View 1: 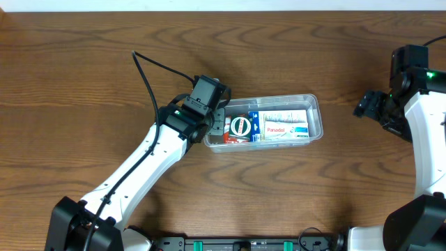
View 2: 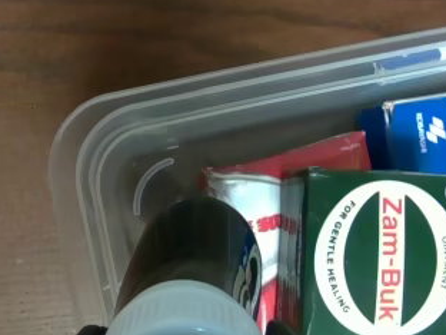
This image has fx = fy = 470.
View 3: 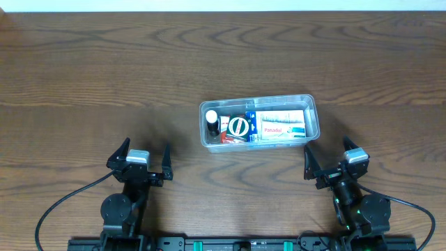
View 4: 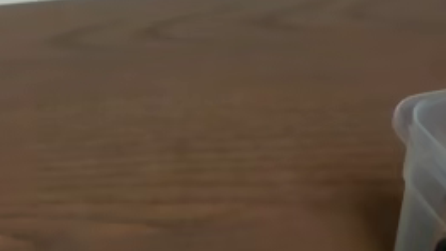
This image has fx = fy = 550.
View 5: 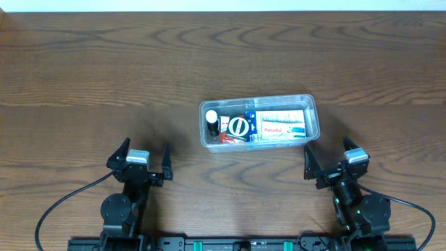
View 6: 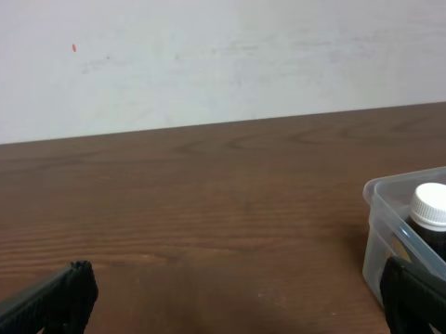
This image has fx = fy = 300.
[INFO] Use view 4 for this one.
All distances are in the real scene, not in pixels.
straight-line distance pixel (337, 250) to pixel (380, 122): 5.0 in.
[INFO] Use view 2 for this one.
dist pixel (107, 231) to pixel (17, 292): 2.0 in.
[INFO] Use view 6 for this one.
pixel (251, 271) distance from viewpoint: 11.8 in.
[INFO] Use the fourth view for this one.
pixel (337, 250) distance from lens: 12.6 in.
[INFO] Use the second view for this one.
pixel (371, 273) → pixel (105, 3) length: 6.5 in.
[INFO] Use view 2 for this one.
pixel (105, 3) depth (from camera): 8.6 in.
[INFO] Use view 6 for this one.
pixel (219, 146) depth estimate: 20.7 in.
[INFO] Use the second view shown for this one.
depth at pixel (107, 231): 8.4 in.
